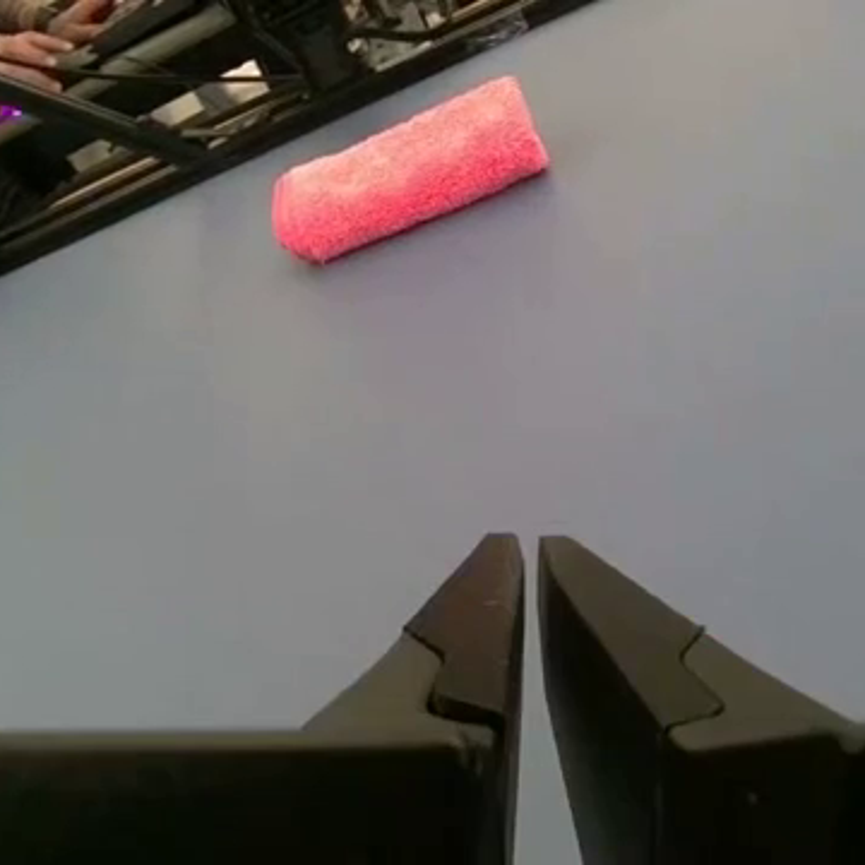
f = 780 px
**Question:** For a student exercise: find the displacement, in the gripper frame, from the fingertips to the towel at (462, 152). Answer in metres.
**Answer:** Left 0.002 metres; up 0.051 metres; forward 0.388 metres

